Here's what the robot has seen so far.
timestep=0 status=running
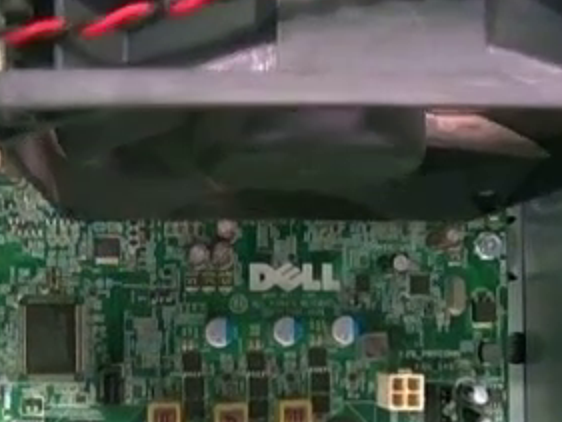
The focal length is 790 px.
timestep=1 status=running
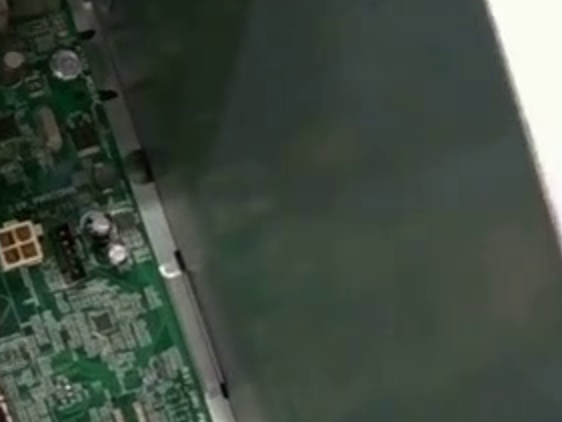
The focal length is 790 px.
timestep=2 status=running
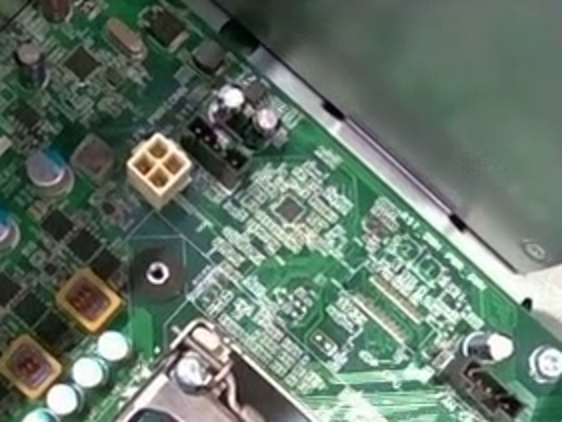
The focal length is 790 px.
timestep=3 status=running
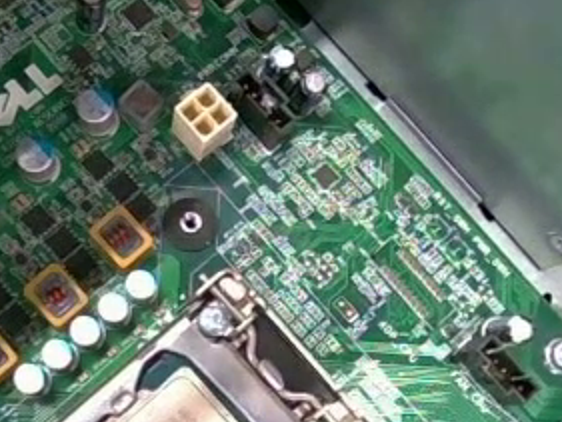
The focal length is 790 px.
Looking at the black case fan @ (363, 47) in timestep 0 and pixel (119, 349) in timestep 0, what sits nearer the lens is the black case fan @ (363, 47) in timestep 0.
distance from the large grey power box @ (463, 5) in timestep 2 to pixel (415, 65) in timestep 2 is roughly two centimetres
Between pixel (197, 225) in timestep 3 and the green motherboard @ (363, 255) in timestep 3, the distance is four centimetres.
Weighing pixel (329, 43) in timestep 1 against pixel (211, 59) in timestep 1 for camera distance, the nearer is pixel (329, 43) in timestep 1.
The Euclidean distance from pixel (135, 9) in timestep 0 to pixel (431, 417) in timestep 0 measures eighteen centimetres.
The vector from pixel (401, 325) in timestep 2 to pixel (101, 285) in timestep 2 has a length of seven centimetres.
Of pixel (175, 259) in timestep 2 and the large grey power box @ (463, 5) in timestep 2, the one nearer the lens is the large grey power box @ (463, 5) in timestep 2.
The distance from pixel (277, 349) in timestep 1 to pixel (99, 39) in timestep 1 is ten centimetres.
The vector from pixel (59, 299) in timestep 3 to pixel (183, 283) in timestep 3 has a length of three centimetres.
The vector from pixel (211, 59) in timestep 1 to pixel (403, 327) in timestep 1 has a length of seven centimetres.
